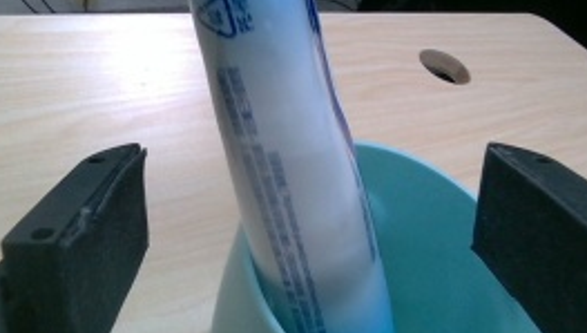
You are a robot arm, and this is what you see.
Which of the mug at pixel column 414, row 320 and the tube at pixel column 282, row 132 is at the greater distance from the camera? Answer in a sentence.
Measured from the camera, the farther of the mug at pixel column 414, row 320 and the tube at pixel column 282, row 132 is the mug.

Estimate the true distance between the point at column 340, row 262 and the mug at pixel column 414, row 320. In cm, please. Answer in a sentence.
The vector from the point at column 340, row 262 to the mug at pixel column 414, row 320 has a length of 9.2 cm.

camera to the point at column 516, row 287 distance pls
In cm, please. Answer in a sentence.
The depth of the point at column 516, row 287 is 9.3 cm.

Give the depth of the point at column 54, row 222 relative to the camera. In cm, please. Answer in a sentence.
The distance from the camera to the point at column 54, row 222 is 6.8 cm.

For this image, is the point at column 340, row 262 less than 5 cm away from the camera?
No.

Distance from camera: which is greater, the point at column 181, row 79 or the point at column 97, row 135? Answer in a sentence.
Measured from the camera, the farther of the point at column 181, row 79 and the point at column 97, row 135 is the point at column 181, row 79.

